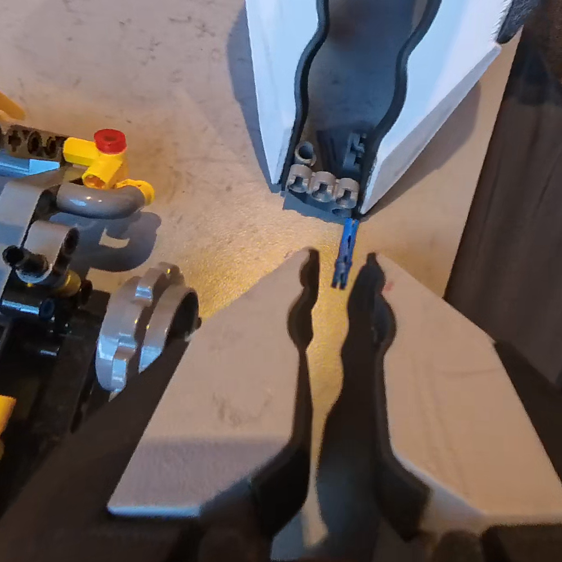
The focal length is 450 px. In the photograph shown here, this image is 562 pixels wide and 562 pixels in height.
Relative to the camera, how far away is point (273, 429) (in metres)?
0.076

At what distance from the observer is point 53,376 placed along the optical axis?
0.121 metres

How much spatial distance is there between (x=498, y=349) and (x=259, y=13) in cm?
11.0

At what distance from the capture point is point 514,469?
0.064 m

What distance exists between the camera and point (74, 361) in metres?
0.122

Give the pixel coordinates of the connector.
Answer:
[322,188]

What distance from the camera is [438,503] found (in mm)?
62

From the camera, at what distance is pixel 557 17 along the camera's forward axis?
3.340 ft

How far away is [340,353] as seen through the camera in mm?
148

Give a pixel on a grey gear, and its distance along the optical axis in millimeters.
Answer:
(143, 319), 111 millimeters

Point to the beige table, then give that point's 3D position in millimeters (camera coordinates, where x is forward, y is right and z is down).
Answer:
[67, 21], at (175, -71, -90)

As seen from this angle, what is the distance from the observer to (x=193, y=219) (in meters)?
0.158

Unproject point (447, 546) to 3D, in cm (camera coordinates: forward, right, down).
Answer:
(5.5, 2.2, 3.5)

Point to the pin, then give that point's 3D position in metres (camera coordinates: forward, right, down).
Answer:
(345, 252), at (0.154, 0.024, -0.009)

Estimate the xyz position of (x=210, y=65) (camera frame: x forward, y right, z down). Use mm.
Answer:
(174, -23, -78)

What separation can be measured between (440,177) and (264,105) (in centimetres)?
7.0
